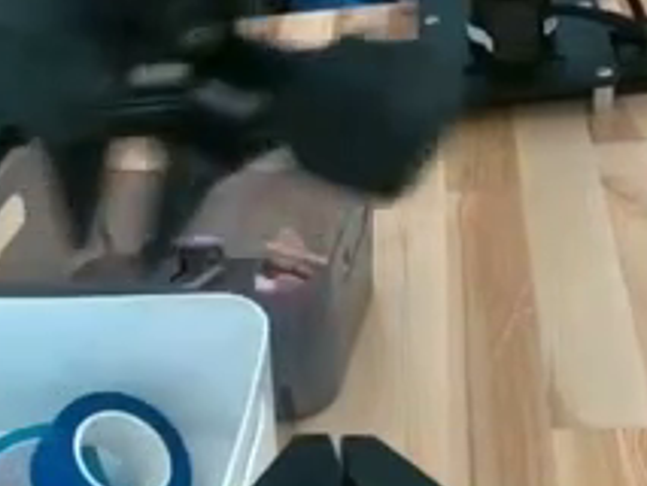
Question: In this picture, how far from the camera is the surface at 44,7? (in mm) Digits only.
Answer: 227

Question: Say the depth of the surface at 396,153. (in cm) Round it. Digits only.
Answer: 26

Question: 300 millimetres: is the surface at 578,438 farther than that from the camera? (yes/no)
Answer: yes

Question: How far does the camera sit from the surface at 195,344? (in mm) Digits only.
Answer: 409

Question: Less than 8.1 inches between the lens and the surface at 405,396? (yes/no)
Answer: no

